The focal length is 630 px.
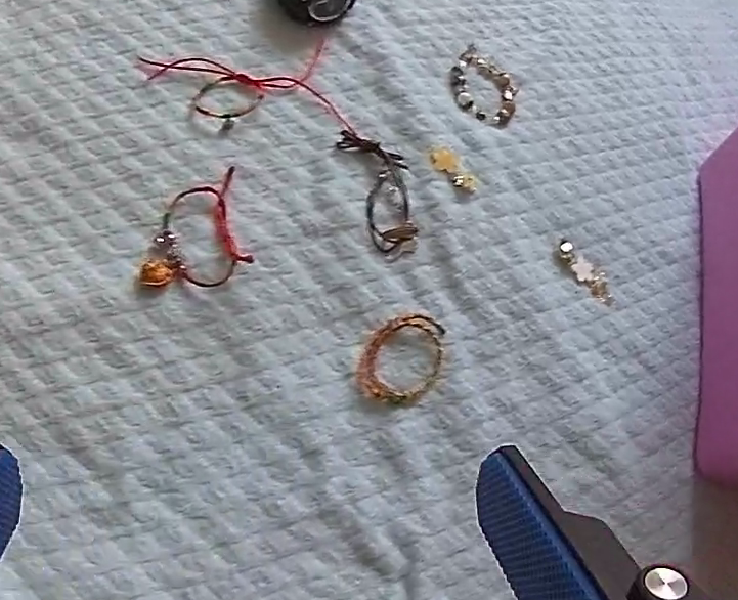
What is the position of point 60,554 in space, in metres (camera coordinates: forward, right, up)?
(0.306, -0.169, -0.149)

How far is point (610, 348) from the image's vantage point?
0.451 meters

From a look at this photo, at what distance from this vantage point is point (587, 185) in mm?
492

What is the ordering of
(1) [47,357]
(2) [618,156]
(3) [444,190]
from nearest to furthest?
(1) [47,357] → (3) [444,190] → (2) [618,156]

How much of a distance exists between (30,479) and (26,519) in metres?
0.024

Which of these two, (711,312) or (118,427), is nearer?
(118,427)

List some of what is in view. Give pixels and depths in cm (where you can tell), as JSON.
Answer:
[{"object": "dark cord bracelet", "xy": [384, 199]}, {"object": "white flower clip", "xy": [584, 267], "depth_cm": 46.6}, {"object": "small yellow flower clip", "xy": [452, 167], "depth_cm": 45.3}, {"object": "gold coiled bracelet", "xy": [400, 357]}, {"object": "beaded bracelet", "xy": [484, 87]}, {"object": "orange charm", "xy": [157, 273], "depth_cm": 36.6}]

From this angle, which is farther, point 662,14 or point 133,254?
point 662,14

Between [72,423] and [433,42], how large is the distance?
15.95 inches

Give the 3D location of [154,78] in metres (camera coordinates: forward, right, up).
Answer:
(0.419, -0.153, 0.163)

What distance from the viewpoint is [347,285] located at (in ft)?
1.333

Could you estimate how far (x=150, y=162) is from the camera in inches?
15.68

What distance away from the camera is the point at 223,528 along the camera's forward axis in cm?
33.9

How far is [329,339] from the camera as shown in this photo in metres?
0.395

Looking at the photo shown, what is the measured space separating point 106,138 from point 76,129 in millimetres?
24

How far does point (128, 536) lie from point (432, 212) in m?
0.290

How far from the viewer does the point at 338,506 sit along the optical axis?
1.177 feet

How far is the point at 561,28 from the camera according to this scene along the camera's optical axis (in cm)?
55.1
